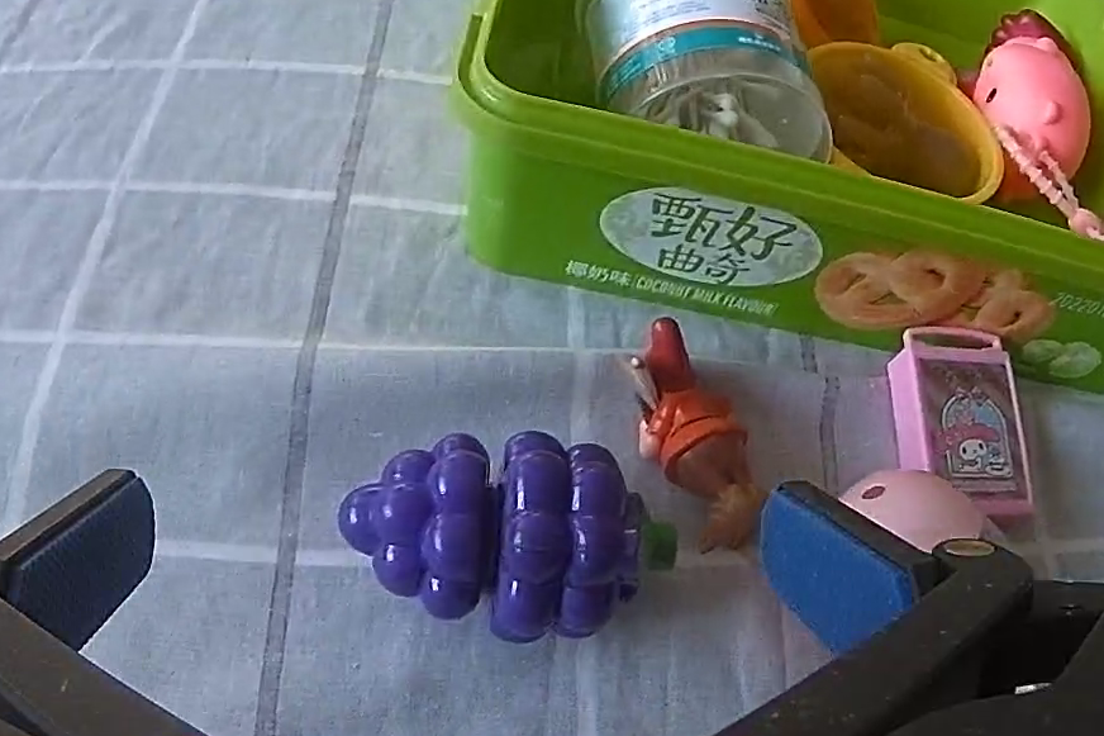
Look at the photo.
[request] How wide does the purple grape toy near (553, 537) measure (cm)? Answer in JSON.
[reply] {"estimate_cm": 5.0}
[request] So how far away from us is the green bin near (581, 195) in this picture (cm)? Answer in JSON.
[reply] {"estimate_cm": 24.0}
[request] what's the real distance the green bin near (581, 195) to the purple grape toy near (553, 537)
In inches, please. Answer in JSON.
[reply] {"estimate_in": 3.7}
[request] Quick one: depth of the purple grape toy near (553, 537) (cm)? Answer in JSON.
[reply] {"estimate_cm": 17.8}
